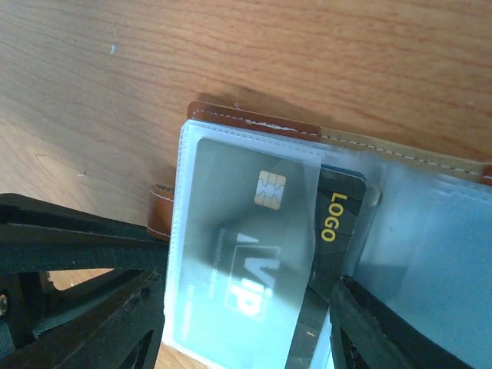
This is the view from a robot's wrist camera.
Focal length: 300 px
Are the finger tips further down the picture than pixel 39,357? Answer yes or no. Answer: no
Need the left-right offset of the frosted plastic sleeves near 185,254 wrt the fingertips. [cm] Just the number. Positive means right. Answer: -2.5
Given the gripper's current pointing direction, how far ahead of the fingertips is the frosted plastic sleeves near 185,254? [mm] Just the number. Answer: 19
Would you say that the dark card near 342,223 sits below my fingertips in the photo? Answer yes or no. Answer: no
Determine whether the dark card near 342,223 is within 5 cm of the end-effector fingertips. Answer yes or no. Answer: yes
